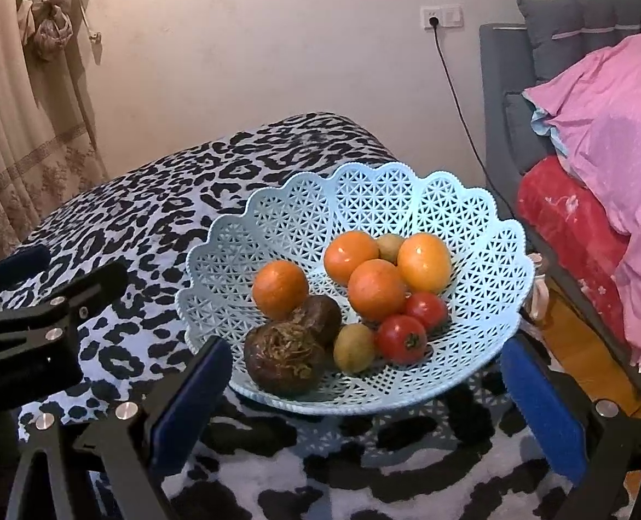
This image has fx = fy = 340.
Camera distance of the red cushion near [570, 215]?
0.842 meters
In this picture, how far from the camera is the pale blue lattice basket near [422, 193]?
0.262 meters
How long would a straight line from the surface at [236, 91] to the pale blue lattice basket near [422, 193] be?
1.158 meters
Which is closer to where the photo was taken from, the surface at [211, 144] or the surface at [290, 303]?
The surface at [290, 303]
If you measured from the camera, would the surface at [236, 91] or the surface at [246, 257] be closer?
The surface at [246, 257]
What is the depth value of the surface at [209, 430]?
0.168 meters
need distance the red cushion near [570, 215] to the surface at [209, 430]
1.108 meters
